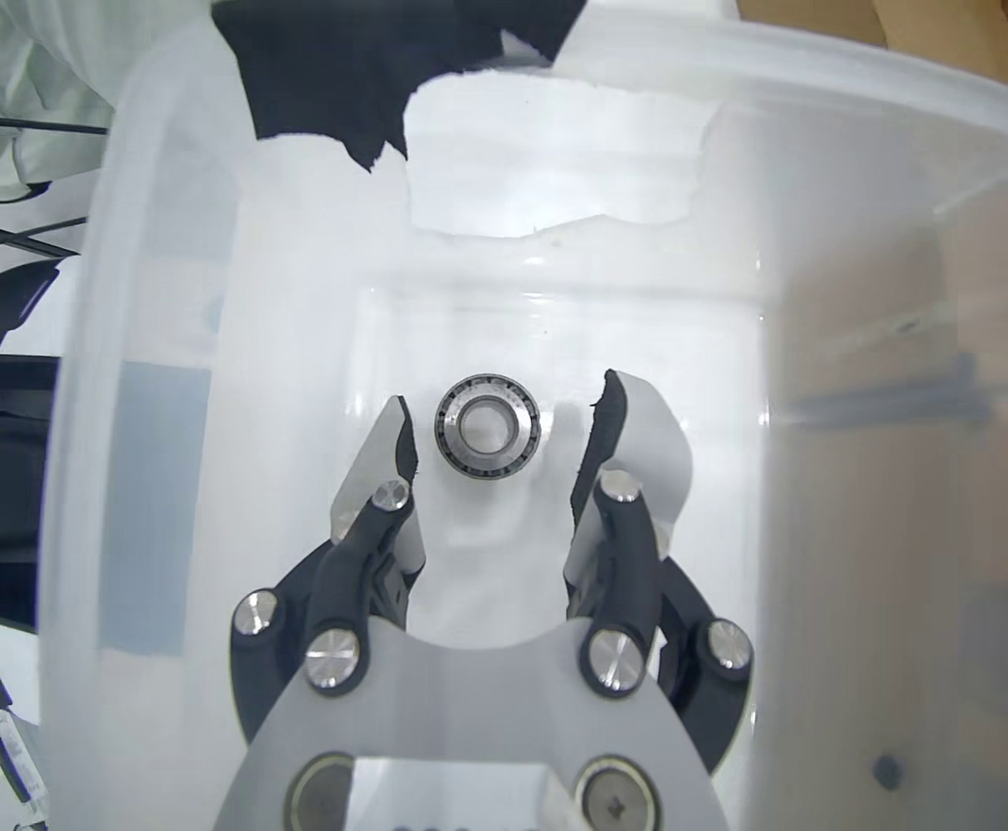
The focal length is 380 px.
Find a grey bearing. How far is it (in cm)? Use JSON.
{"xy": [488, 431], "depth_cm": 14.2}
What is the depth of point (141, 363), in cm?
6.5
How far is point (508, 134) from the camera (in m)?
0.08
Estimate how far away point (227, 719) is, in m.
0.14
